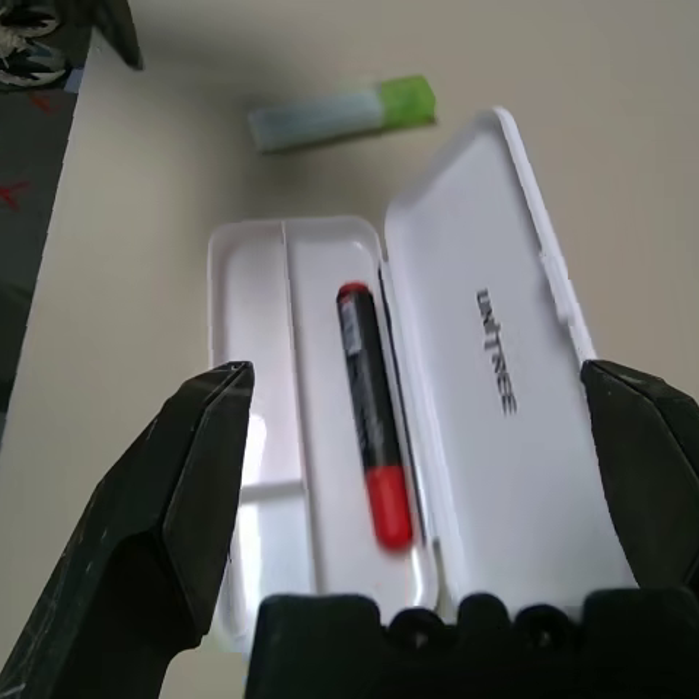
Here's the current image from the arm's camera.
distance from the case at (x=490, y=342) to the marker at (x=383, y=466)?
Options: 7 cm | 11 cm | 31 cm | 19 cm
7 cm
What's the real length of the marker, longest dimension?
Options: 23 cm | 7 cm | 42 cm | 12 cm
12 cm
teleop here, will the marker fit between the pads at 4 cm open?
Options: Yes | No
Yes
